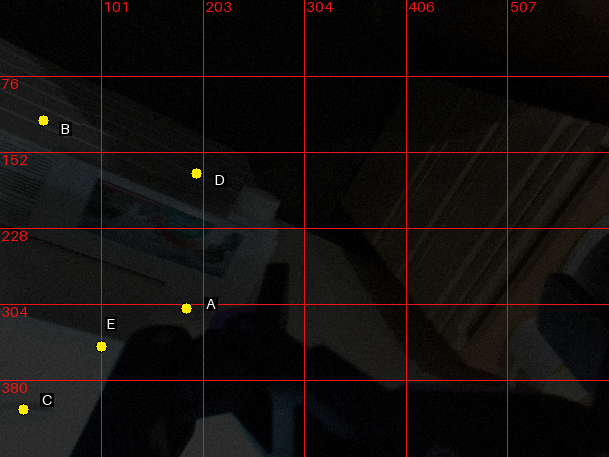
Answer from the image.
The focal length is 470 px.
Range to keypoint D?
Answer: roughly 800 mm
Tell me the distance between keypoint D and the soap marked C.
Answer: roughly 420 mm
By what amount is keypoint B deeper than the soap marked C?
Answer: roughly 144 mm
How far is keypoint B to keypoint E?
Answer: roughly 339 mm
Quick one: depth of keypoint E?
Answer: roughly 504 mm
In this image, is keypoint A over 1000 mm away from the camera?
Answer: no
